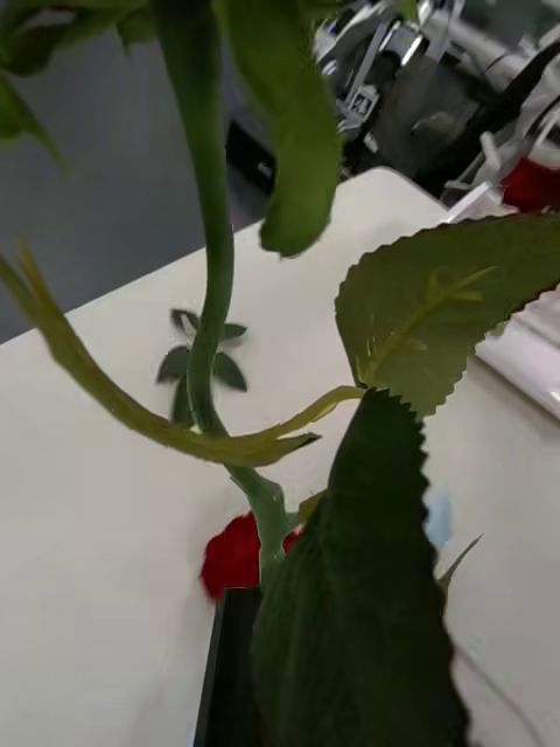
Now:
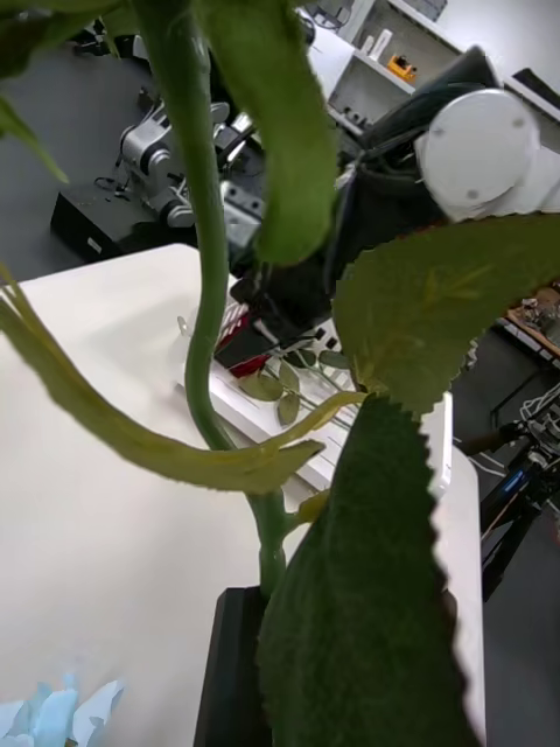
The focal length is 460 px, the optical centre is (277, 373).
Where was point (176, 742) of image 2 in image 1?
[443, 556]
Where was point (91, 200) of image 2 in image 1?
[260, 124]
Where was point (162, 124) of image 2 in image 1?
[333, 34]
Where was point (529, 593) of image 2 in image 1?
out of view
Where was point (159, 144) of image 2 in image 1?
[329, 57]
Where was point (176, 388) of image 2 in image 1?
hidden
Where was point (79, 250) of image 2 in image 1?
[253, 177]
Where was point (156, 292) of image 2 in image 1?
[370, 219]
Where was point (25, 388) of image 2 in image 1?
[297, 304]
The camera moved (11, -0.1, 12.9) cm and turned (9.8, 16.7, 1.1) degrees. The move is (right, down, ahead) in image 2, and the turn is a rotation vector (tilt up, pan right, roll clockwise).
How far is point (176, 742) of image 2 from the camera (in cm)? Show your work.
In image 1: (443, 556)
Lens distortion: too large to triangulate
Estimated depth ~ 32.1 cm
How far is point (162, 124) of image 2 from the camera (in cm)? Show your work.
In image 1: (333, 34)
Lens distortion: too large to triangulate
Estimated depth ~ 182.1 cm
